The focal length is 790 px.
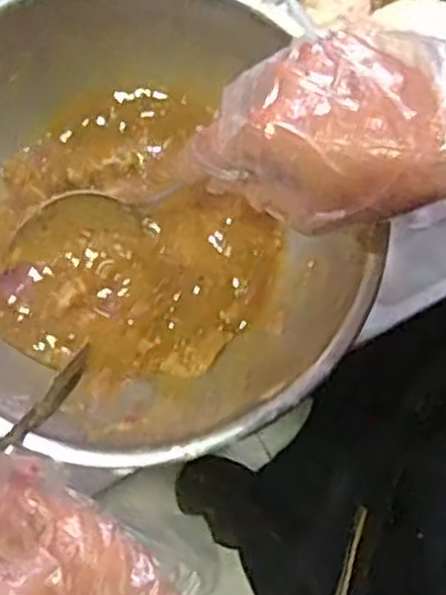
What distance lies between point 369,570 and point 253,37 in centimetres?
30.1

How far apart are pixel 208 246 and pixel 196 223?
1.5cm

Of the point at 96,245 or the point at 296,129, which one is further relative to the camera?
the point at 96,245

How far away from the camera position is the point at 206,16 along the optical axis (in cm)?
42.1

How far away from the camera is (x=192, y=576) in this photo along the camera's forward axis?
33.0 cm

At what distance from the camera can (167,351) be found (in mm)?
449

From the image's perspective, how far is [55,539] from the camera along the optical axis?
0.998ft

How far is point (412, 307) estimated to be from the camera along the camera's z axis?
492 millimetres

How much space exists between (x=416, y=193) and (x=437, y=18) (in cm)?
20.0

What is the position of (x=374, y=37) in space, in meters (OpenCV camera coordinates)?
(0.066, -0.114, 0.349)

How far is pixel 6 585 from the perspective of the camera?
0.292 metres

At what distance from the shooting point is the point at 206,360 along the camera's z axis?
17.69 inches

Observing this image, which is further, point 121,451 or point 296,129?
point 121,451

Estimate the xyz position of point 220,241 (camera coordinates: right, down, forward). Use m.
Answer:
(-0.002, -0.033, 0.460)

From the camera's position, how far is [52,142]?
1.530ft

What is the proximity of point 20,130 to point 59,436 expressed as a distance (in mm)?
187

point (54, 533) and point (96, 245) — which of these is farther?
point (96, 245)

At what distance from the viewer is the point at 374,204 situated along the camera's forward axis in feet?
1.096

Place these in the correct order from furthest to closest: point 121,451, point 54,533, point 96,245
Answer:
point 96,245 → point 121,451 → point 54,533

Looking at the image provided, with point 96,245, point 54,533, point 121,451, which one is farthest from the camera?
point 96,245

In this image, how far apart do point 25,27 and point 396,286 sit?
0.266 m

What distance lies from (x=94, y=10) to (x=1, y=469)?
252 mm

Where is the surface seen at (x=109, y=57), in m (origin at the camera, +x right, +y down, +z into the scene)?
(-0.065, -0.139, 0.440)
